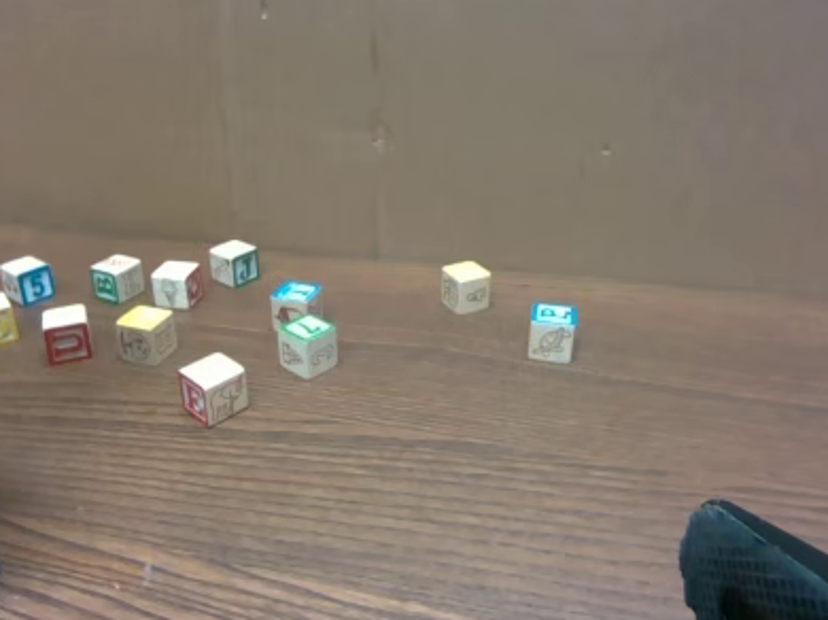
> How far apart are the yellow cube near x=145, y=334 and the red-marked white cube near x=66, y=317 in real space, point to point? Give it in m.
0.063
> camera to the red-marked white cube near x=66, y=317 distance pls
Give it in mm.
491
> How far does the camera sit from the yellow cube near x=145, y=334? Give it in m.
0.478
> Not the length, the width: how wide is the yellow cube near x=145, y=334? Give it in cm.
3.9
